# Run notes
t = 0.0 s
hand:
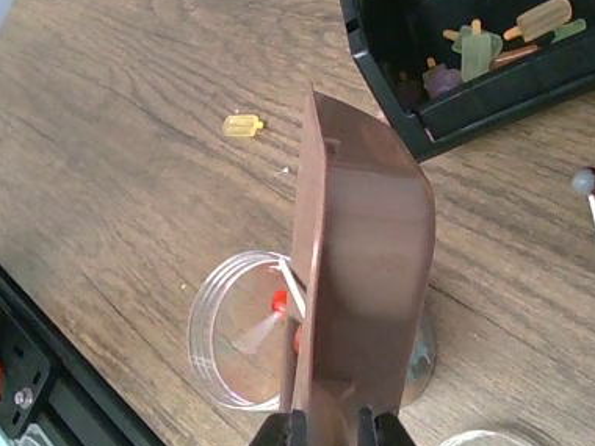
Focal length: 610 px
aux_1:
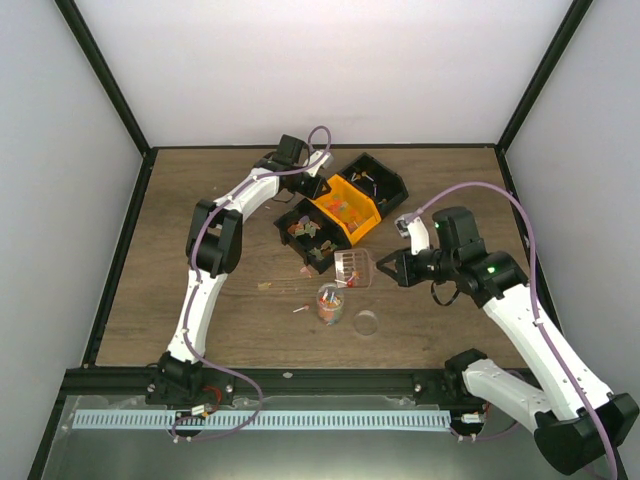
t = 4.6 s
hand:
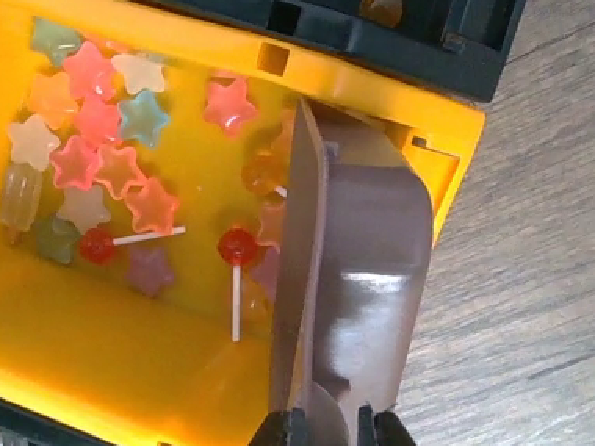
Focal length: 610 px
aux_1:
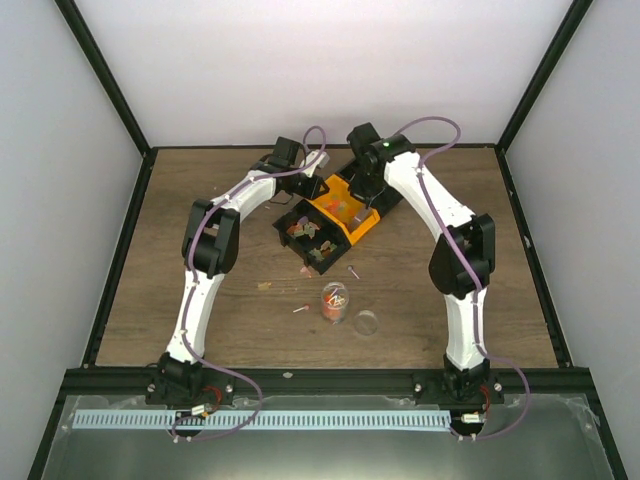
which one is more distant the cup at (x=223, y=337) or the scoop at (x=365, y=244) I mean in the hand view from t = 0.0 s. Probably the cup.
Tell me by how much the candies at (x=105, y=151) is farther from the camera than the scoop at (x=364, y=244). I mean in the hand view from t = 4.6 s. The candies at (x=105, y=151) is 129 millimeters farther back.
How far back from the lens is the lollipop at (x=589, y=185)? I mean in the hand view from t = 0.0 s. Depth: 282 millimeters.
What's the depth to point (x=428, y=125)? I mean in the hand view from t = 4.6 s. The camera is 166 millimeters from point (x=428, y=125).
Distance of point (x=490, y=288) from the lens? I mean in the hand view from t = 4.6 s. 227 millimeters from the camera.
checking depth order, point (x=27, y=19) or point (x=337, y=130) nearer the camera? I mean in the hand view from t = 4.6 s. I'd say point (x=337, y=130).
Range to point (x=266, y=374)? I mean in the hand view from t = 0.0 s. Looks like 242 millimeters.
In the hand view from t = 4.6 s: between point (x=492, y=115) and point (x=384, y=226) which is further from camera Point (x=492, y=115) is farther.
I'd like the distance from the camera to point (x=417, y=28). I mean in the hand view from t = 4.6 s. Around 211 millimeters.
